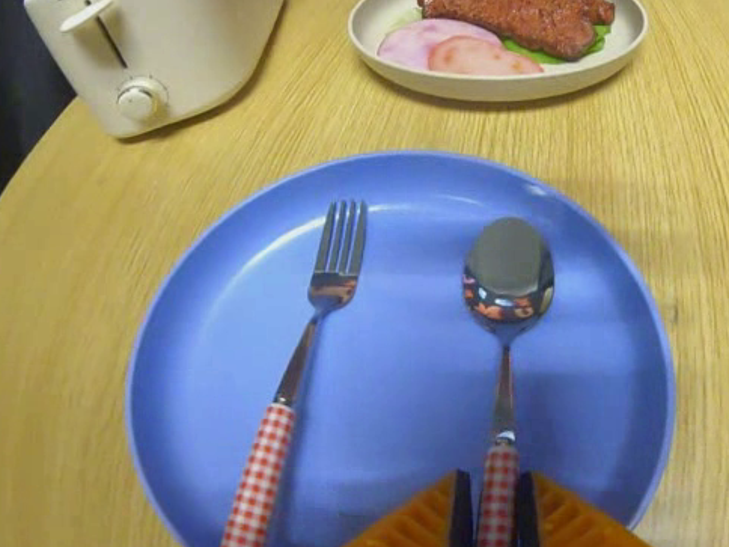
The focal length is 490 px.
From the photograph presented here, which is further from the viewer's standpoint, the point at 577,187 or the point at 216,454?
the point at 577,187

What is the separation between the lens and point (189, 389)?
8.11 inches

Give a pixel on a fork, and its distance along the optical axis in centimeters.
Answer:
(298, 368), 19.2 centimeters

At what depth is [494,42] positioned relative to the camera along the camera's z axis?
0.288m

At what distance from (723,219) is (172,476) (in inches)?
11.36

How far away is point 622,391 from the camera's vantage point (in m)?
0.157

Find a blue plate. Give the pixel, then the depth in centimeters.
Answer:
(574, 383), 16.8 centimeters

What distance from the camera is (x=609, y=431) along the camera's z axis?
15.3cm

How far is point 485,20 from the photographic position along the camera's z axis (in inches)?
11.50

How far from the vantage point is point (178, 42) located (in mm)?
263

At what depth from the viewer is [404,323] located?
0.676 feet

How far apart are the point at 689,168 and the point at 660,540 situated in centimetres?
21.2

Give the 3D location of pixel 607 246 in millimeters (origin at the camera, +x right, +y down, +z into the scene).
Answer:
(91, -12, 170)

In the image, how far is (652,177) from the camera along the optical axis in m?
0.219

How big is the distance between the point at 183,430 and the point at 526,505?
0.485ft

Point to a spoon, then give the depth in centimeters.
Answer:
[506,323], 18.3 centimeters

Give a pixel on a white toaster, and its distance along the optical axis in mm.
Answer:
(160, 14), 239 mm

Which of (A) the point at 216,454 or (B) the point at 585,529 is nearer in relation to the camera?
(B) the point at 585,529

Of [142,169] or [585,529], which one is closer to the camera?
[585,529]

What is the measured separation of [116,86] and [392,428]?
0.958 feet

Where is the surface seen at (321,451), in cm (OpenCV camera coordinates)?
(-2.1, 8.0, 18.7)
